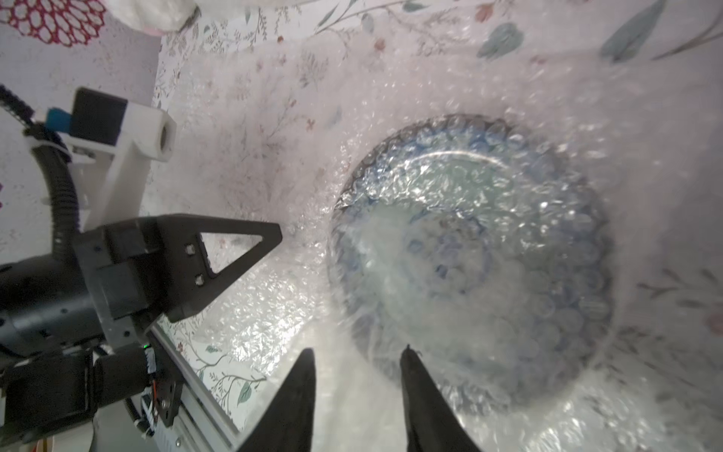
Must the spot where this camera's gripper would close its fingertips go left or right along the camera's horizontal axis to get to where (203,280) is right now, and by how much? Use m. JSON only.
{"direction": "left", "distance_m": 0.106}

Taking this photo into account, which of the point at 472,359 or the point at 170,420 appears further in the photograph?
the point at 170,420

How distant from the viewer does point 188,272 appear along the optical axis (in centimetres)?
16.5

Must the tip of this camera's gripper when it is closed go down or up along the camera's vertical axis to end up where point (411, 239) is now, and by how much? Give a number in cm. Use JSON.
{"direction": "up", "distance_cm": 4.0}

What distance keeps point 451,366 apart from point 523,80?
0.535 ft

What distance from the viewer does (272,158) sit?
0.924 ft

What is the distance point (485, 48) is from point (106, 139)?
0.808ft

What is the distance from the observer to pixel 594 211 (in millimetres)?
123

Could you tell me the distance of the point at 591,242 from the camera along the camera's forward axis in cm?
12.3

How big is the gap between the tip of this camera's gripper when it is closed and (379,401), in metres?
0.117

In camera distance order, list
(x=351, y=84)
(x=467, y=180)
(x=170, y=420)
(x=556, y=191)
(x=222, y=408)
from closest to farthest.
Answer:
1. (x=556, y=191)
2. (x=467, y=180)
3. (x=351, y=84)
4. (x=222, y=408)
5. (x=170, y=420)

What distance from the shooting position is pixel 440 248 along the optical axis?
16.4cm

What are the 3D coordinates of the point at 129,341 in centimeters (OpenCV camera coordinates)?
(-12.9, 6.2, 14.1)

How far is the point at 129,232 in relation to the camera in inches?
5.54

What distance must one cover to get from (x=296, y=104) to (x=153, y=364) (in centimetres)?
41.9

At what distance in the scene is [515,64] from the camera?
0.482ft

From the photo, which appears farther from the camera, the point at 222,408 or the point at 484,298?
the point at 222,408

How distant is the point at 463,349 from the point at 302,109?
23.9 centimetres

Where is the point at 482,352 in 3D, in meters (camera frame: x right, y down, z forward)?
(0.072, 0.070, 0.146)

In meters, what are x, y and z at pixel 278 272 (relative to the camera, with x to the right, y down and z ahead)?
(-0.083, 0.048, 0.262)

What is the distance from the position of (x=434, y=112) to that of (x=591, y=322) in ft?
0.461

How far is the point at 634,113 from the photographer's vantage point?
117 millimetres

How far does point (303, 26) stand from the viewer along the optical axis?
26.4 cm

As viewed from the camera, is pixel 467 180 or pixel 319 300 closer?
pixel 467 180

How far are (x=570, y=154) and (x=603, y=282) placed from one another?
0.199 feet

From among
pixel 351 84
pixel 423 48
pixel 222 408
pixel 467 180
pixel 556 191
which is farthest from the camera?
pixel 222 408

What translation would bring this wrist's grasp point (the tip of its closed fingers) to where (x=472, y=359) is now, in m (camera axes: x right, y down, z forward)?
(0.067, 0.025, 0.054)
